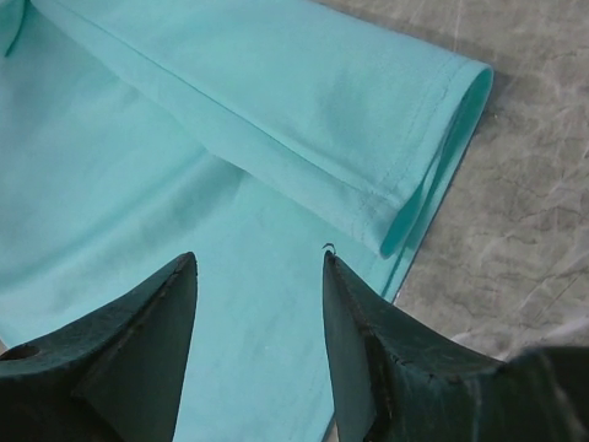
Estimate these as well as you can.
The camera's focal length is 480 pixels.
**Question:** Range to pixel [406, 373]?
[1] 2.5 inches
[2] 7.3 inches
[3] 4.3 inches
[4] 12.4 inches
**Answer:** [1]

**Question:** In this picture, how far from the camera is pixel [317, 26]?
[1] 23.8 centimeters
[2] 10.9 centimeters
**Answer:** [1]

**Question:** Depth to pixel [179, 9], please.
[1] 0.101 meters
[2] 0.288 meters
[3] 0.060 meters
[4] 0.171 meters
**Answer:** [2]

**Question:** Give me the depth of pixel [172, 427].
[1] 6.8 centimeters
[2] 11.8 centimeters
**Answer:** [2]

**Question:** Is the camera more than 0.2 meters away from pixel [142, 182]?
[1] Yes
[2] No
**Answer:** [1]

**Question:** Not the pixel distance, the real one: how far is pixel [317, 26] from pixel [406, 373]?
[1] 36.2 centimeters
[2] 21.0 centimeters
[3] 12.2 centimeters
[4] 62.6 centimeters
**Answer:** [2]

